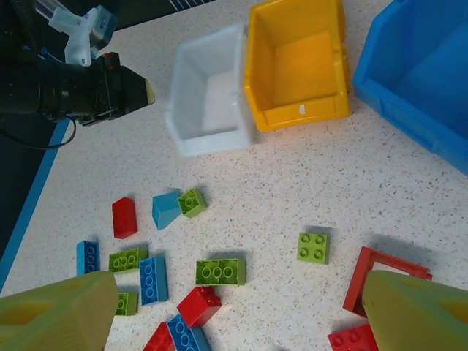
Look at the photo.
- Relative to the blue bin at (412, 73), is steering to the right a move away from or toward it?
= toward
- To push the blue bin at (412, 73) off the nearer of the photo's left and right edges, which side of it do I poke, right or left?
= left
